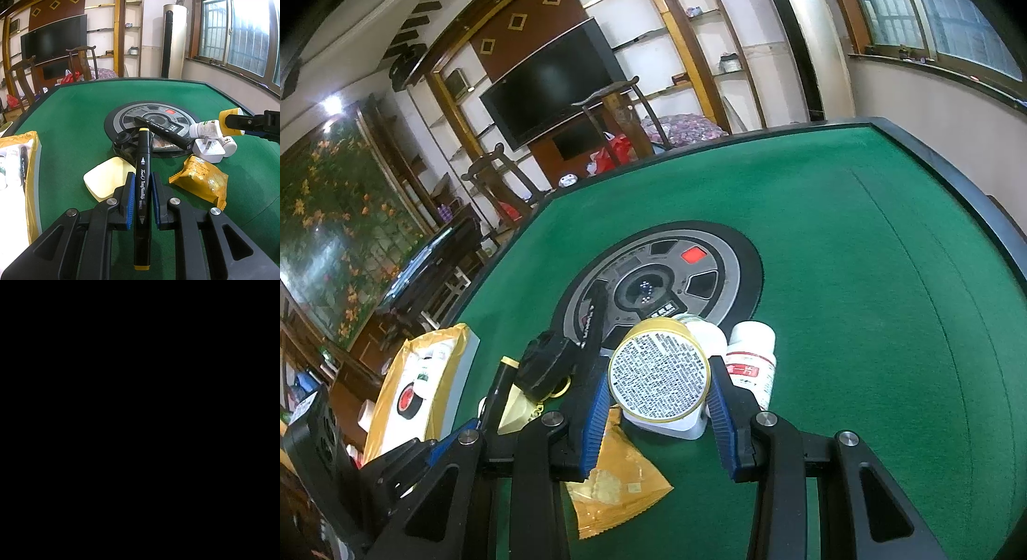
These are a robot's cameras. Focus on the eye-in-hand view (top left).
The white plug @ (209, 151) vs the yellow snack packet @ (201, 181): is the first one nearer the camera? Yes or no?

No

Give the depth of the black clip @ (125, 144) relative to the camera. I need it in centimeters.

19.8 centimeters

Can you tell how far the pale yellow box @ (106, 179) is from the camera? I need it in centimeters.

15.6 centimeters

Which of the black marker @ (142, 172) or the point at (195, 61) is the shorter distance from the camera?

The black marker @ (142, 172)

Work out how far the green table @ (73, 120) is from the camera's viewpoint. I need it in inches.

12.1 inches

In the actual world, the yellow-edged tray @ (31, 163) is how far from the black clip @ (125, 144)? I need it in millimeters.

150 millimeters

